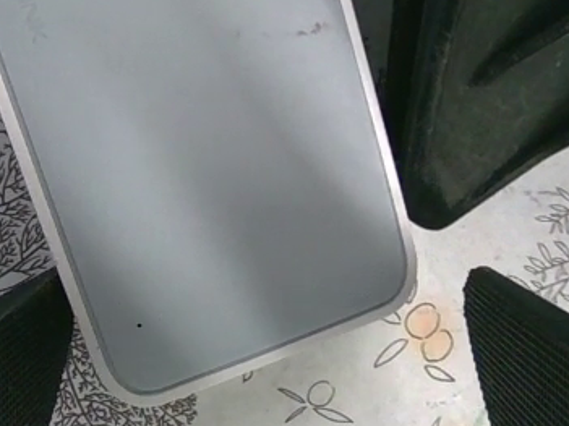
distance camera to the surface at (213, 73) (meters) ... 0.133
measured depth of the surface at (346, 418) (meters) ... 0.175
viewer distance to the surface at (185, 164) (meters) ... 0.133
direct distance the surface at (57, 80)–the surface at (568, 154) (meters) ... 0.131
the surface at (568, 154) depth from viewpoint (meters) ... 0.185
